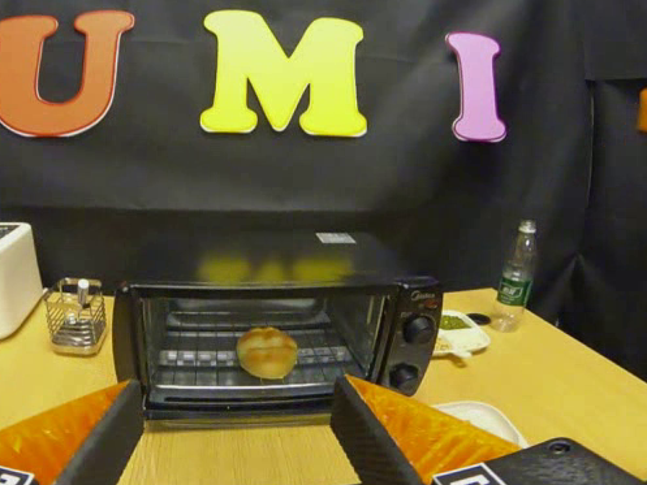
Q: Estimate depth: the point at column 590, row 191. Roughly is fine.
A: 94 cm
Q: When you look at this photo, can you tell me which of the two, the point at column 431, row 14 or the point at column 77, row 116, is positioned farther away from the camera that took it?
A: the point at column 431, row 14
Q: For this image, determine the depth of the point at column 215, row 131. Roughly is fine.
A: 72 cm
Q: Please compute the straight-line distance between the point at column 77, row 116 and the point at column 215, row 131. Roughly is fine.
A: 27 cm
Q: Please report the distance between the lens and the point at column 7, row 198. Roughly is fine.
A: 62 cm
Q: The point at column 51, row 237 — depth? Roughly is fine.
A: 66 cm
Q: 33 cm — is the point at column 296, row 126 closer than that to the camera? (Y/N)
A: N
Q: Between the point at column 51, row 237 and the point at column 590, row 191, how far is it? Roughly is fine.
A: 126 cm
